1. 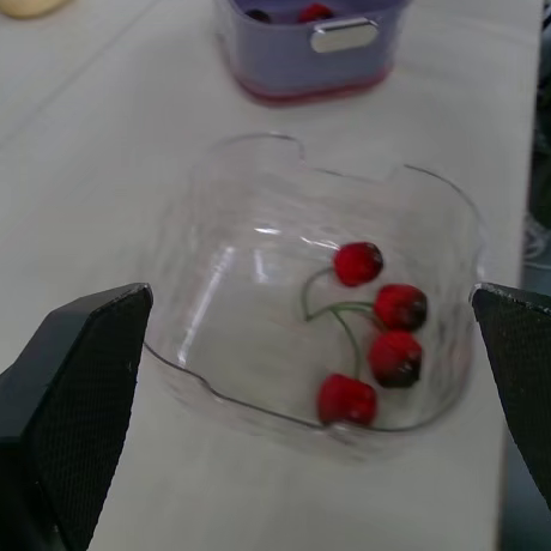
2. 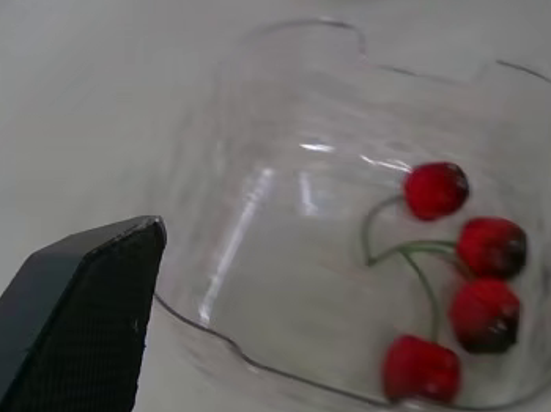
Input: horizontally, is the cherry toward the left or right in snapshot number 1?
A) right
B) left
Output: A)
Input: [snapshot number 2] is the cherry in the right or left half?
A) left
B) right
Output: B)
